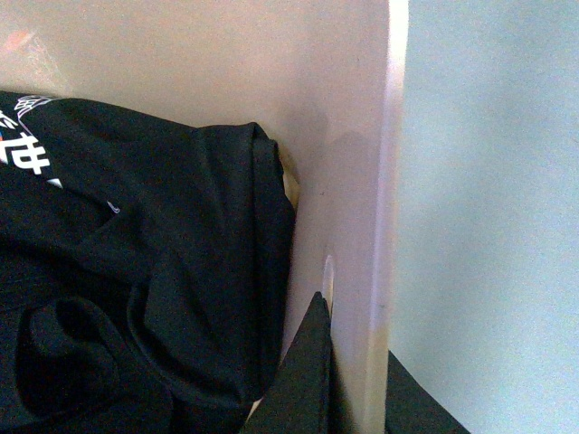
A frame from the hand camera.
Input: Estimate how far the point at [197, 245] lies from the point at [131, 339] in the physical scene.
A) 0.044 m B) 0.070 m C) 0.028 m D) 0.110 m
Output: B
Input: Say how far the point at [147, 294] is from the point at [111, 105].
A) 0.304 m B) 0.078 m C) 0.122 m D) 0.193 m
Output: C
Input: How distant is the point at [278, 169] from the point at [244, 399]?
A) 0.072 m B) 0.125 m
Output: B
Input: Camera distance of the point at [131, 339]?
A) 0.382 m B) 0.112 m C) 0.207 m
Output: C
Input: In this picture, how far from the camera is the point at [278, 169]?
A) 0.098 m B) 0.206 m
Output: B
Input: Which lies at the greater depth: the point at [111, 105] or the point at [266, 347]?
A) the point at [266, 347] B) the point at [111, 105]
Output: B
